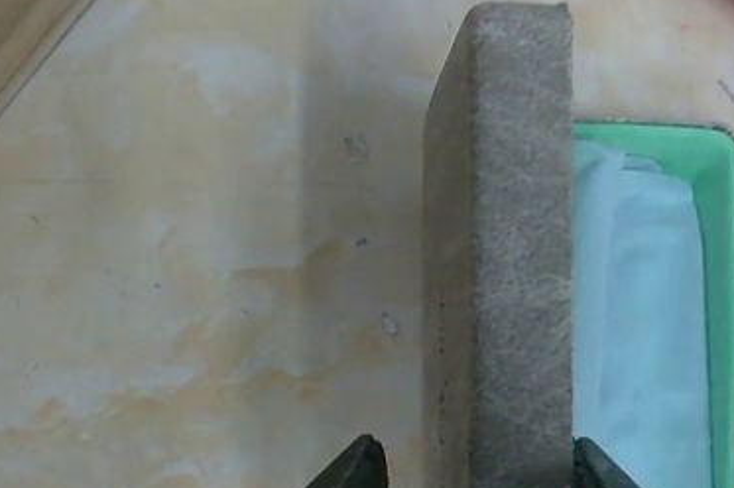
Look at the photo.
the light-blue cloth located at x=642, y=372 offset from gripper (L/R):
1.8 inches to the right
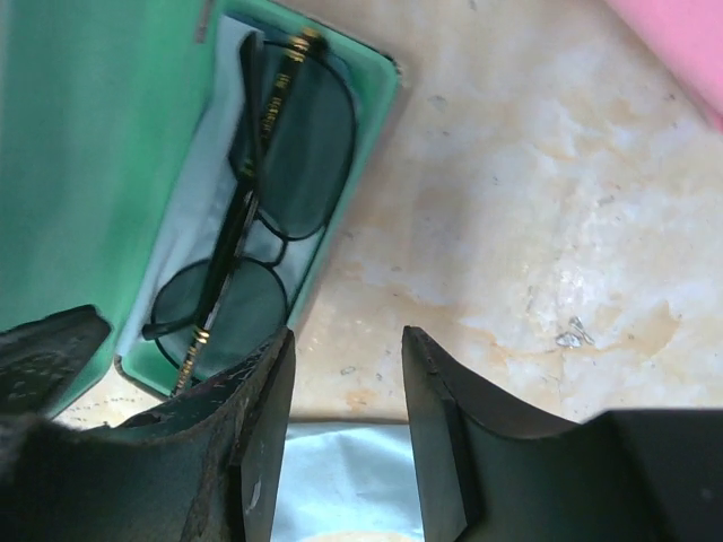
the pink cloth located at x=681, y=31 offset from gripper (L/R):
3.3 inches to the right
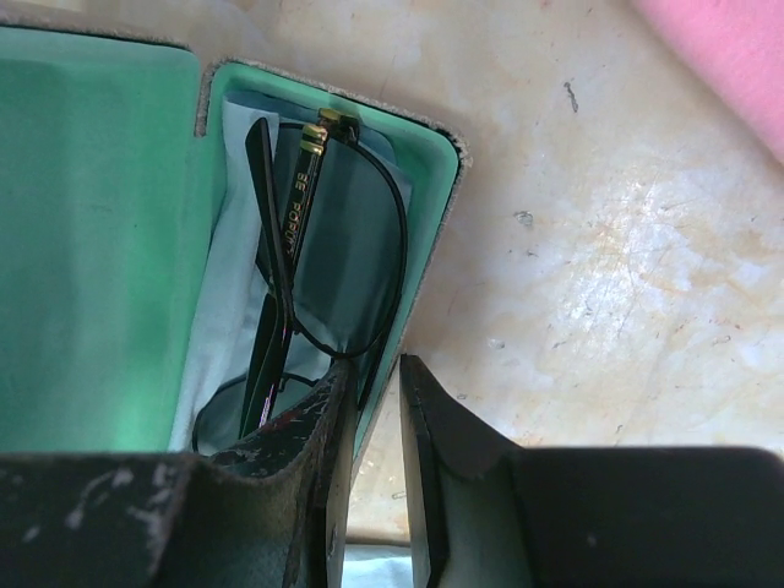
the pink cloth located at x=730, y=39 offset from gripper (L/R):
2.7 inches to the right
